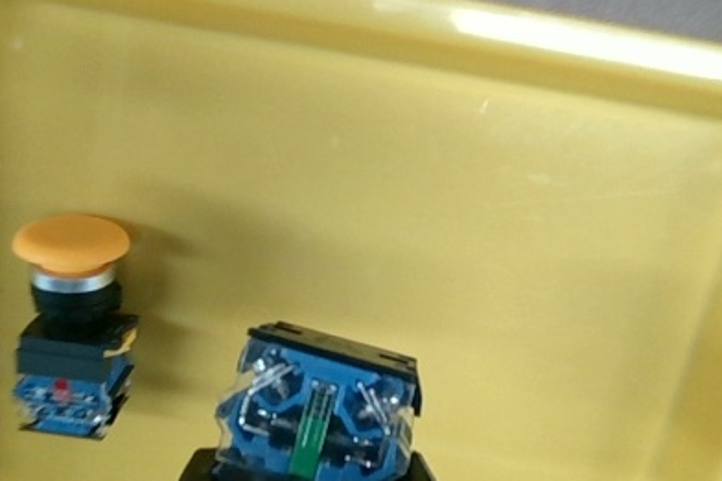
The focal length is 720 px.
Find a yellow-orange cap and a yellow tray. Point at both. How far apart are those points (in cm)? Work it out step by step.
Yellow-orange cap: pixel (74, 244), depth ≈ 25.1 cm
Yellow tray: pixel (590, 216), depth ≈ 26.4 cm
Offset in the image plane ≈ 18.6 cm
Depth offset = 26.4 − 25.1 = 1.3 cm
Total distance = √(offset in the image plane² + depth offset²) = √(18.6² + 1.3²) = 18.6 cm
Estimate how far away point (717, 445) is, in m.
0.265
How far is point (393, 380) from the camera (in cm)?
13.4
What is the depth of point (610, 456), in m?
0.292
